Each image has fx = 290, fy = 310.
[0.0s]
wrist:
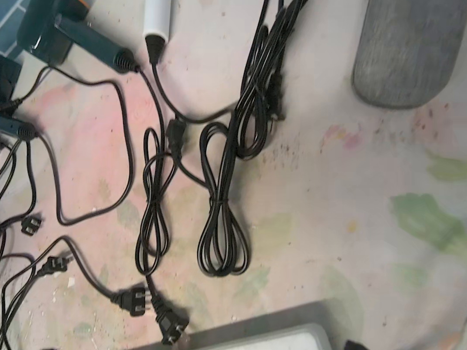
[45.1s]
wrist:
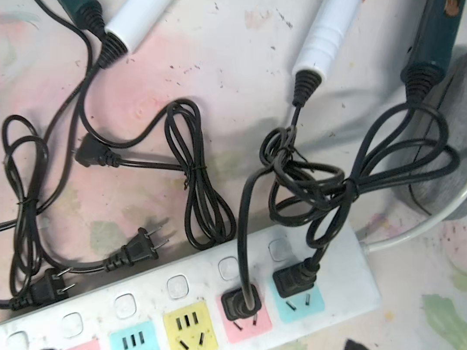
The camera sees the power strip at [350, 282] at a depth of 0.233 meters.
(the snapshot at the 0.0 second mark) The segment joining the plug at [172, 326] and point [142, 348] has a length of 0.055 meters.
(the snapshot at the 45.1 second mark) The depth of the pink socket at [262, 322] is 0.217 meters.
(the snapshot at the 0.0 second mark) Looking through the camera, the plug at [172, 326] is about 0.266 meters away.
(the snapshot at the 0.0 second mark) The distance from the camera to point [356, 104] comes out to 0.252 meters.
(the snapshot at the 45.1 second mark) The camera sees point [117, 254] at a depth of 0.236 meters.
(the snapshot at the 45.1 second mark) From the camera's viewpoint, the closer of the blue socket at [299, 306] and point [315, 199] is point [315, 199].
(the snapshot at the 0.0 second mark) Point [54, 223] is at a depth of 0.398 meters.
